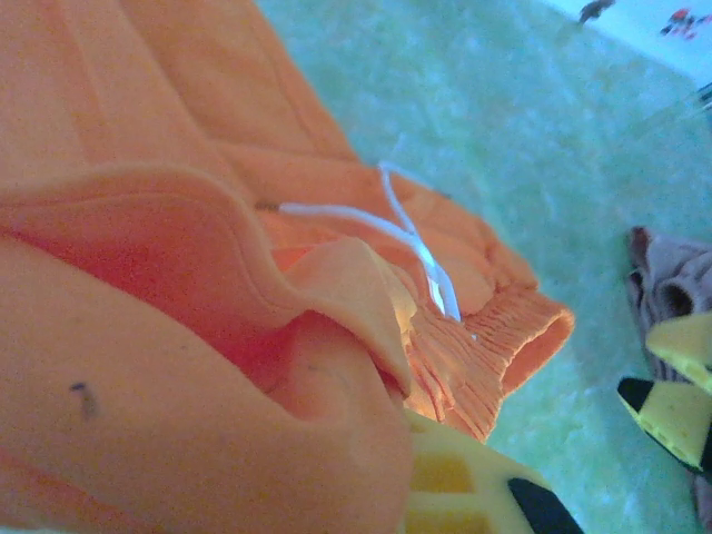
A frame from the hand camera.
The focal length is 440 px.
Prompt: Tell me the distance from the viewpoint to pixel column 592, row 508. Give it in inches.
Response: The depth is 12.9 inches.

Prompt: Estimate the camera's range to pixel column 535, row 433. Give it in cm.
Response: It's about 32.4 centimetres away.

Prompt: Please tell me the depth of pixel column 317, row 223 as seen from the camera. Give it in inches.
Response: Maybe 10.0 inches.

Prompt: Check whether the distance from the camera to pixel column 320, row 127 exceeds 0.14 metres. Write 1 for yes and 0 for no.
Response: 1

